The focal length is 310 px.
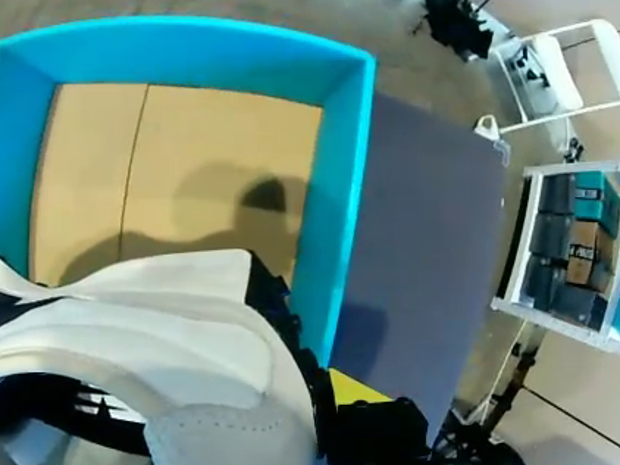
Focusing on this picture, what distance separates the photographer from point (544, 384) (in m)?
1.253

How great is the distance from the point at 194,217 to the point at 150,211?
5.3cm

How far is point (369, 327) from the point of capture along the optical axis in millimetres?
394

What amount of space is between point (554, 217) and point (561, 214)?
52 millimetres

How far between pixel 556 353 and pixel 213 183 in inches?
76.67

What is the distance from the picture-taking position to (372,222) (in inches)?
15.18

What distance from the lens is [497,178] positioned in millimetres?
434

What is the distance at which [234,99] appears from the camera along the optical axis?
327 mm

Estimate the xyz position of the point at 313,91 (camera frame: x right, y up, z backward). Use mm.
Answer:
(5, 152, -310)

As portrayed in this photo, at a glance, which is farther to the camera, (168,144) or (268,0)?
(268,0)

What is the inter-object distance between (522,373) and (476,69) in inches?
70.96

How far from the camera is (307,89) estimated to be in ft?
0.999

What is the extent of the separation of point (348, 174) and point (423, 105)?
126.1 cm

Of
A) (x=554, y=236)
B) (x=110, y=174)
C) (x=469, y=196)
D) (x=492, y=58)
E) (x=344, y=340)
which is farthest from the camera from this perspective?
(x=492, y=58)

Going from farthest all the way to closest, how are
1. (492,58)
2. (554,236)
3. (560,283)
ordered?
(492,58), (554,236), (560,283)

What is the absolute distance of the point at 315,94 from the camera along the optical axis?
12.51 inches

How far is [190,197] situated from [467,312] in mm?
431

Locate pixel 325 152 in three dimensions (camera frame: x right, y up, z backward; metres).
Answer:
(0.016, 0.082, -0.310)

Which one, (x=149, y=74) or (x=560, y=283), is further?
(x=560, y=283)

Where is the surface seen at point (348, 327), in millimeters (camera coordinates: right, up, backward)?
(51, -122, -387)

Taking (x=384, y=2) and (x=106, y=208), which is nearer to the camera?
(x=106, y=208)

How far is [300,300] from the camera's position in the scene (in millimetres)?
312

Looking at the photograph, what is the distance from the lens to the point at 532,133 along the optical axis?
4.824 feet
